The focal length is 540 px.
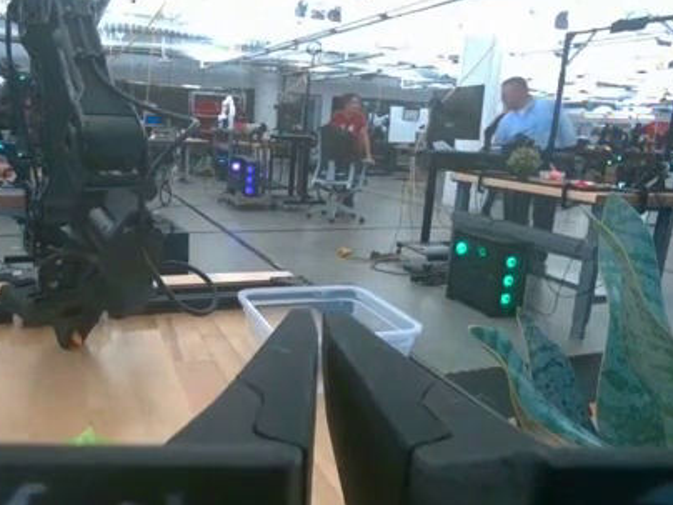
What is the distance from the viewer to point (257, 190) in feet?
16.758

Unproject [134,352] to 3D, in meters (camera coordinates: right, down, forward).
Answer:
(-0.248, 0.122, 0.637)

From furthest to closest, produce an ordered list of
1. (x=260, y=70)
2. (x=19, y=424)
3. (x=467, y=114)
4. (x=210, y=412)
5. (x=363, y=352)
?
(x=260, y=70) → (x=467, y=114) → (x=19, y=424) → (x=363, y=352) → (x=210, y=412)

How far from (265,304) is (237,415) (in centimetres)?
64.8

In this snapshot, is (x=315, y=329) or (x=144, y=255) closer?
(x=315, y=329)

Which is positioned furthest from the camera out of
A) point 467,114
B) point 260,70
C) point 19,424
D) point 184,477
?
point 260,70

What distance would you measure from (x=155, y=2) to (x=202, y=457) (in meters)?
5.398

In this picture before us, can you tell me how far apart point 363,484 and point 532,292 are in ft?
11.232

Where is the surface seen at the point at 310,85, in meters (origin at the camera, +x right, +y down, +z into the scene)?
(-0.256, -1.577, 5.122)

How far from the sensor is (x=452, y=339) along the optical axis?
8.921 feet

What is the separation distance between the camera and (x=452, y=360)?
2.457 m

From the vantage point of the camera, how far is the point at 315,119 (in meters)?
5.223

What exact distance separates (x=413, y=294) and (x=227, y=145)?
2.627m

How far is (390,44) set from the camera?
5007 mm

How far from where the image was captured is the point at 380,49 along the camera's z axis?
5.024 metres

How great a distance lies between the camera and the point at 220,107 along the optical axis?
4971 mm

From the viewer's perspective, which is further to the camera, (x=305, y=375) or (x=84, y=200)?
(x=84, y=200)

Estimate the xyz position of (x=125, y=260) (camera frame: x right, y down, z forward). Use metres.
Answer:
(-0.209, 0.008, 0.516)

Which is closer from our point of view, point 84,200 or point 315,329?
point 315,329

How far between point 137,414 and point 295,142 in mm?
4728

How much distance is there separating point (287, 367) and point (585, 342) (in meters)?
3.085

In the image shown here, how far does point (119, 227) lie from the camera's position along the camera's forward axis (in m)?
0.506

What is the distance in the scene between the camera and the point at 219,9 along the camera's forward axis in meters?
4.792
